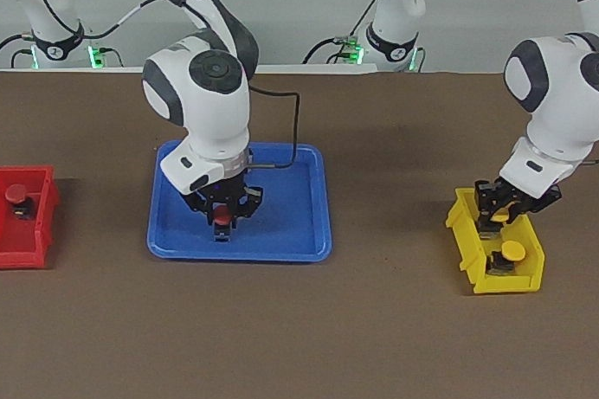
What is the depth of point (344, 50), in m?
1.446
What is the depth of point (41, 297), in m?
0.917
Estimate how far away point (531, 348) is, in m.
0.879
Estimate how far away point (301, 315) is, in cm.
90.8
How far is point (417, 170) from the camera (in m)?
1.085
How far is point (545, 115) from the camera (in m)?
0.732
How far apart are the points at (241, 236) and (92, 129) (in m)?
0.407
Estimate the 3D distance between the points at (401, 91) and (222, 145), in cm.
64.6
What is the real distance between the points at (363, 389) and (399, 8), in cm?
82.8
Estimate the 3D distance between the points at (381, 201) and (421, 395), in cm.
36.2
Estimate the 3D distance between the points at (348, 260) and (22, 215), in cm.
60.8
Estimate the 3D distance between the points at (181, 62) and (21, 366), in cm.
54.7
